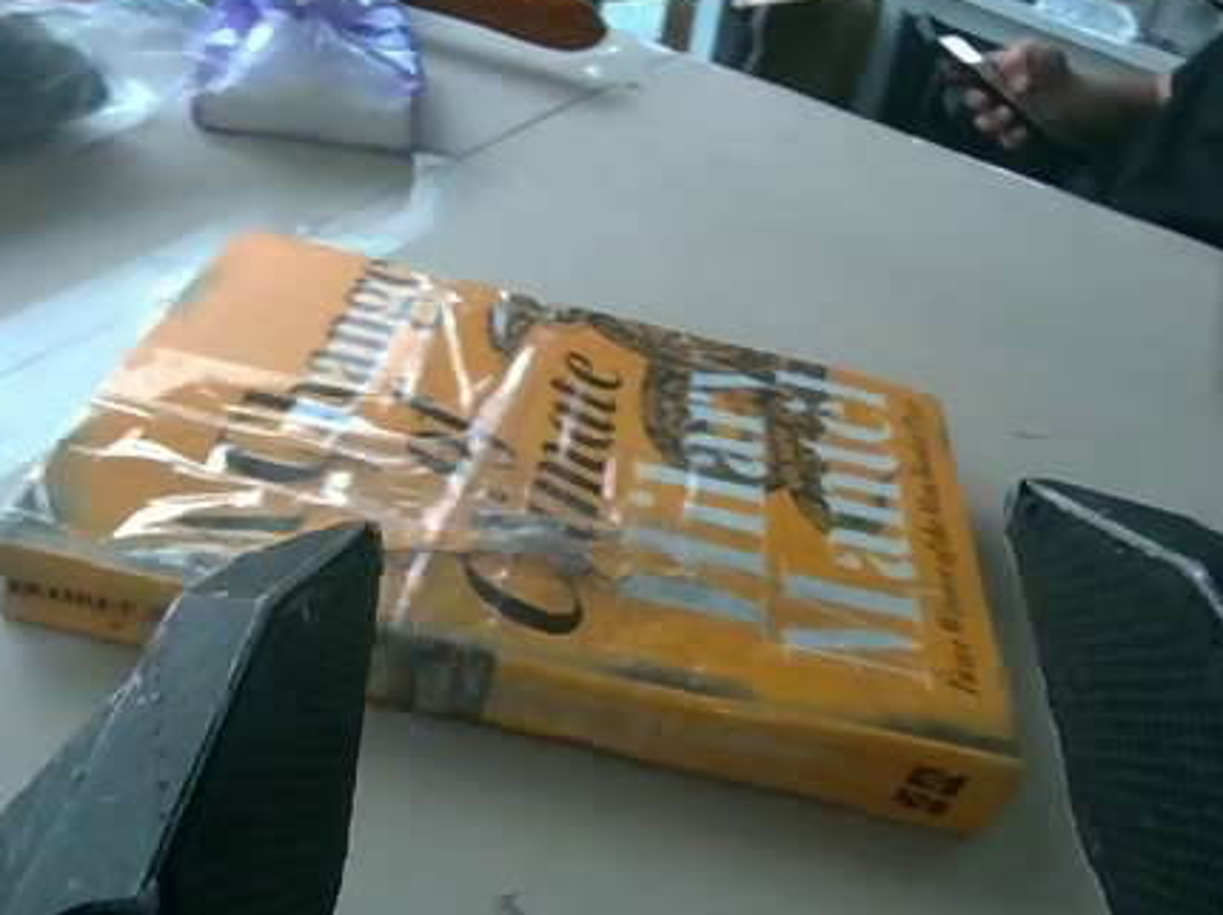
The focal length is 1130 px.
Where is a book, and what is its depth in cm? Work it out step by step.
Pixel: (671, 548)
Edge pixels: (86, 412), (991, 623)
Size in pixels = sqrt((991 - 86)**2 + (623 - 412)**2) = 929 px
Actual size ~ 22.3 cm
Distance = focal length * actual size / size in pixels = 1130 * 22.3 / 929 = 27.1 cm
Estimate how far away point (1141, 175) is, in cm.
89.9
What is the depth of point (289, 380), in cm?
29.2
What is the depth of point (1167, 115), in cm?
89.4
